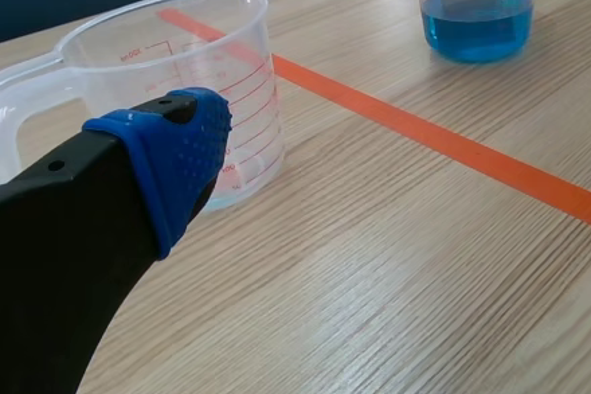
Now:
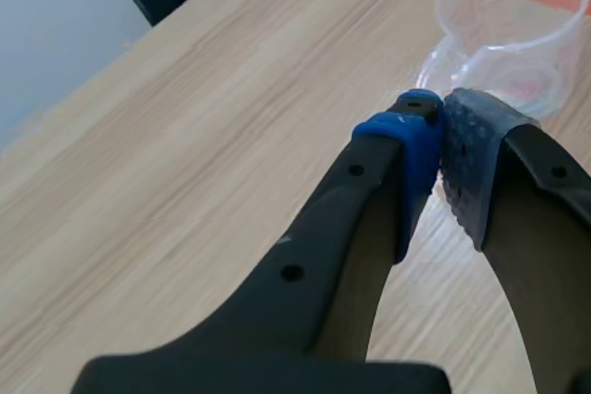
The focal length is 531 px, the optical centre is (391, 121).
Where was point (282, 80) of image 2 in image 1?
out of view
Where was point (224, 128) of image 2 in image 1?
out of view
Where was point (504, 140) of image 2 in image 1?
on the gripper
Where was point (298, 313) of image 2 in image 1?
on the gripper
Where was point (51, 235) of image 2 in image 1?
out of view
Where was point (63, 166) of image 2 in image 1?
out of view
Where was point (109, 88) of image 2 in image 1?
out of view
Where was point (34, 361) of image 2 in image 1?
out of view
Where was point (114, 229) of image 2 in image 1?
out of view
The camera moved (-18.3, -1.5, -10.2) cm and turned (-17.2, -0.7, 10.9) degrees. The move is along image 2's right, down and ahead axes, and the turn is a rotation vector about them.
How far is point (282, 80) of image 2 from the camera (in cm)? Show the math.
Same point in image 1: out of view, so can't triangulate
Depth ≈ 45.7 cm
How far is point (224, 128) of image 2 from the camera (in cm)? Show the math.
Same point in image 1: out of view, so can't triangulate
Depth ≈ 43.5 cm
